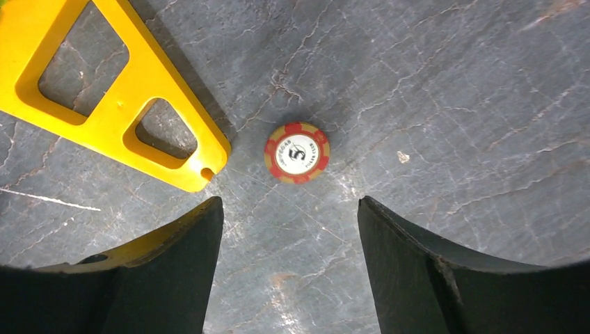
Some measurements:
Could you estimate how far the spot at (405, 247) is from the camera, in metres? 0.086 m.
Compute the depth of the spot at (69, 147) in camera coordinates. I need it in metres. 0.180 m.
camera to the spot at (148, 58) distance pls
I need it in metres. 0.147 m.
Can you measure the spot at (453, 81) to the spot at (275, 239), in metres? 0.150 m.
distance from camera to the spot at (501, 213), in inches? 8.2 in.
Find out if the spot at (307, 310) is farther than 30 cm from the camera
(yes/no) No.
